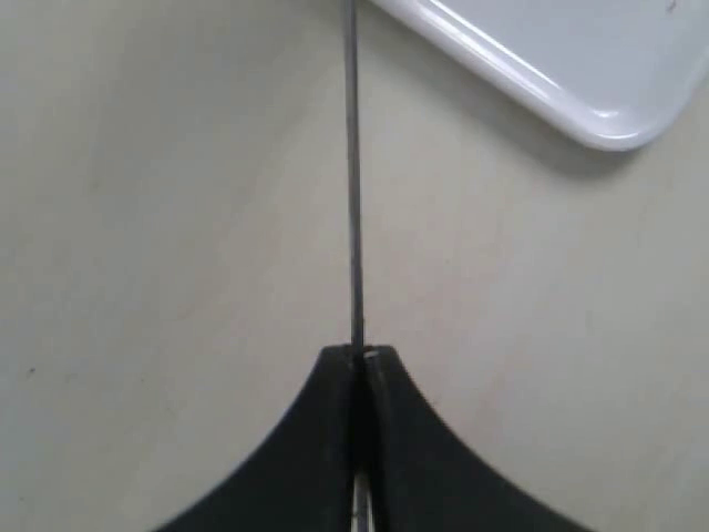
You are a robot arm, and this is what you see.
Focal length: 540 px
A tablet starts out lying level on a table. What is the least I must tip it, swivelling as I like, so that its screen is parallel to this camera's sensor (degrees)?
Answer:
approximately 6 deg
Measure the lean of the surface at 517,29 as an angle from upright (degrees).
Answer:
approximately 89 deg
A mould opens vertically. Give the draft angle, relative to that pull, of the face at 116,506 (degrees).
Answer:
approximately 90 deg
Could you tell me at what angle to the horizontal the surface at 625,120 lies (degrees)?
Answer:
approximately 23 deg
